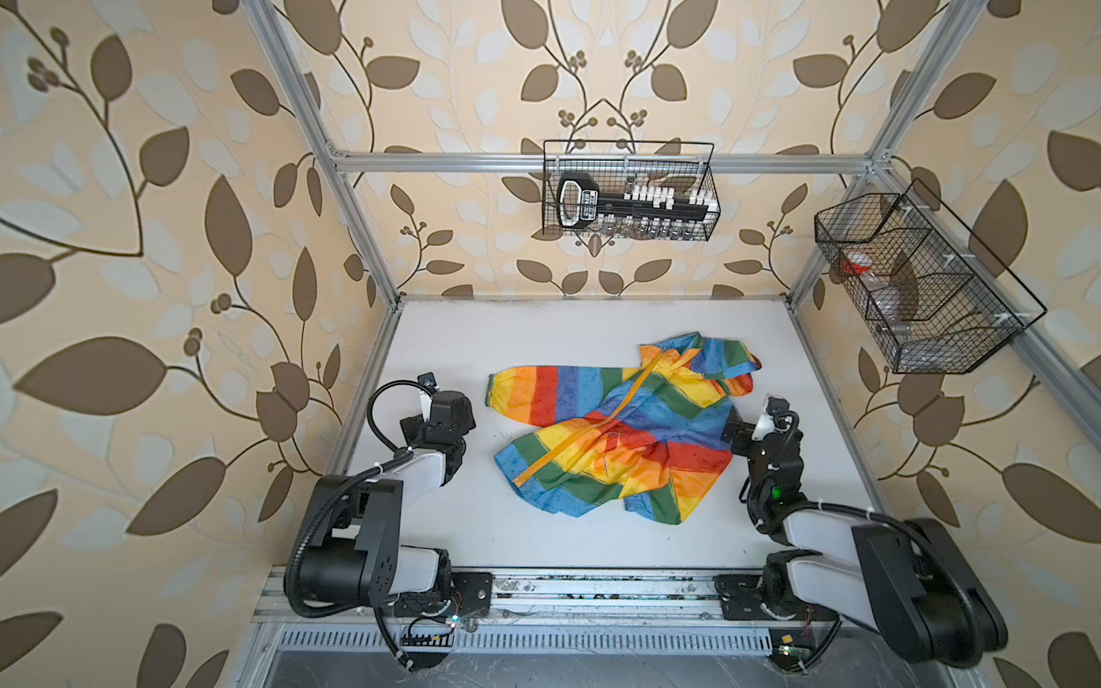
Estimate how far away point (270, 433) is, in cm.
77.1
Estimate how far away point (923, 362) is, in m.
0.67
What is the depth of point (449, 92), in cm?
83.5
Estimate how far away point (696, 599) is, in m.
0.76
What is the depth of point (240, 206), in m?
0.71
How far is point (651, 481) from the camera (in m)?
0.85
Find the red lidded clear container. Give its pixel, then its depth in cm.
(856, 263), 81.9 cm
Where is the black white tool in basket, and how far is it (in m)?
(580, 203), 0.849 m
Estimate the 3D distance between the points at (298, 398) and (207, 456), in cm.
22.3
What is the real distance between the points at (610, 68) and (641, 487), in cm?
81.6
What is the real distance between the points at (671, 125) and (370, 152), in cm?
65.5
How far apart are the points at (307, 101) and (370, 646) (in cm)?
101.2
